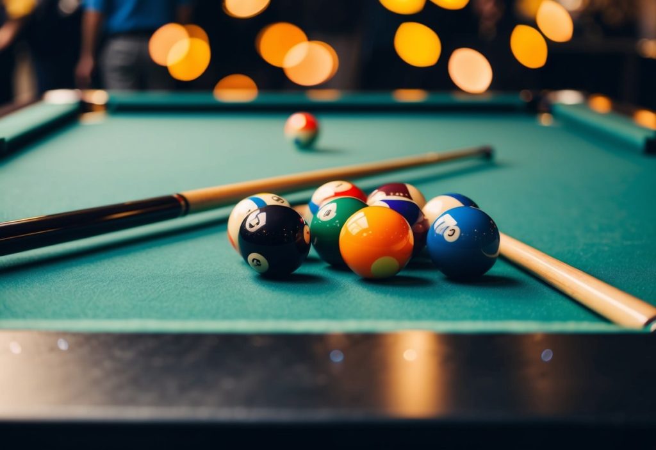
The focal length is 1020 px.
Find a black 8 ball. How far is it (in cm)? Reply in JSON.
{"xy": [274, 240], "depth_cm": 81.8}
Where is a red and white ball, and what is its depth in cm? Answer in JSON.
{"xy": [334, 193], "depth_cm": 97.2}
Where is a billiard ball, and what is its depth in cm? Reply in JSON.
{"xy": [376, 242], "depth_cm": 81.5}
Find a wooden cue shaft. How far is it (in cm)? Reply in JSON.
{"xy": [316, 177], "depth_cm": 111.6}
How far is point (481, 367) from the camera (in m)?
0.630
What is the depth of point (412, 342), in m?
0.647
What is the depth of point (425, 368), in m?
0.627
